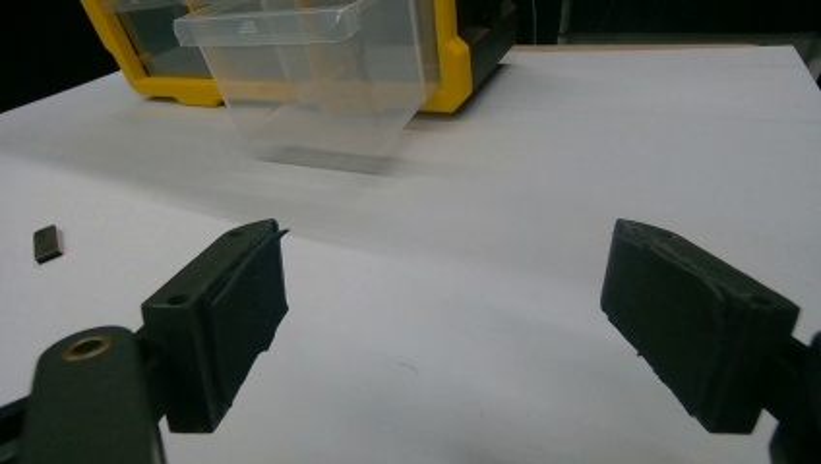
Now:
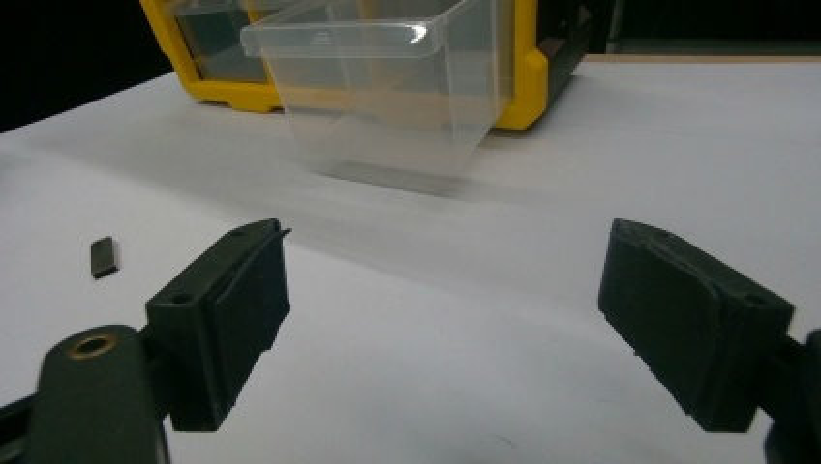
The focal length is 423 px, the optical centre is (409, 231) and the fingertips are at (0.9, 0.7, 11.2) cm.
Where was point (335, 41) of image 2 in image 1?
[262, 29]
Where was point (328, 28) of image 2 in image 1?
[260, 17]
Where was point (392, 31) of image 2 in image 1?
[314, 18]
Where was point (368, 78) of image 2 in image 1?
[309, 70]
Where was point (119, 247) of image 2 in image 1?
[63, 234]
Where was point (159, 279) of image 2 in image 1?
[105, 260]
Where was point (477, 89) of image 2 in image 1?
[407, 77]
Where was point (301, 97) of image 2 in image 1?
[242, 90]
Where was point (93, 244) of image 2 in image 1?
[37, 232]
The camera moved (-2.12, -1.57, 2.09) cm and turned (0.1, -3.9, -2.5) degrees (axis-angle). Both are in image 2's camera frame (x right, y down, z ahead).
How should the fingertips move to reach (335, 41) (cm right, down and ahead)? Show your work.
In image 1: (262, 29)
Lens distortion: small
Corrected for the turn = (262, 29) rotated by (-0.1, 3.9, 2.5) degrees = (302, 29)
Shift in x = 302 - 335 = -33 px
Pixels from centre = 302 - 409 = -107 px
Depth = (focal length * move right - pixels from centre * move ahead) / shift = (423 * (-2.12) - (-107) * 2.09) / (-33) = (-896.76 - (-223.63)) / (-33) = -673.13 / (-33) = 20.4 cm
Right of the camera = (x - centre x) * depth / focal length = (335 - 409) * 20.4 / 423 = -3.6 cm
Down from the camera = (y - centre y) * depth / focal length = (41 - 231) * 20.4 / 423 = -9.2 cm
Offset = (right, down, depth) - fingertips = (-3.6, -9.2, 20.4) - (0.9, 0.7, 11.2) = (-4.5, -9.9, 9.2) cm
Is that point where the fingertips would close? no
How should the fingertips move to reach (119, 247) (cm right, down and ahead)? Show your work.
In image 1: (63, 234)
Lens distortion: small
Corrected for the turn = (63, 234) rotated by (-0.1, 3.9, 2.5) degrees = (109, 221)
Shift in y = 221 - 247 = -26 px
Pixels from centre = 221 - 231 = -10 px
Depth = (focal length * move down - pixels from centre * move ahead) / shift = (423 * (-1.57) - (-10) * 2.09) / (-26) = (-664.11 - (-20.9)) / (-26) = -643.21 / (-26) = 24.7 cm
Right of the camera: about -17.2 cm
Down from the camera: about 1.0 cm
Offset = (right, down, depth) - fingertips = (-17.2, 1.0, 24.7) - (0.9, 0.7, 11.2) = (-18.1, 0.3, 13.5) cm
Is that point where the fingertips would close? no
